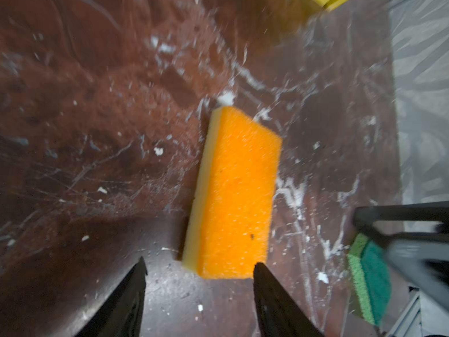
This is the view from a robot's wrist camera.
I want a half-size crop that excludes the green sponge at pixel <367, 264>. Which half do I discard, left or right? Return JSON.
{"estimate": "right"}
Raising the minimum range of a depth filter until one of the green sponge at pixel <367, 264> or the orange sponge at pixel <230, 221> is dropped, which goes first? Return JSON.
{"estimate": "the orange sponge"}
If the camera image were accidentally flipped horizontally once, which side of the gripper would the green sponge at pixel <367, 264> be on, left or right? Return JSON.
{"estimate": "left"}
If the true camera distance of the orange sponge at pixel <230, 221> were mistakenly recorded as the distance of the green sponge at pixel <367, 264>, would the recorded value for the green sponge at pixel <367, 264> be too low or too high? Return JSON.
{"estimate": "too low"}
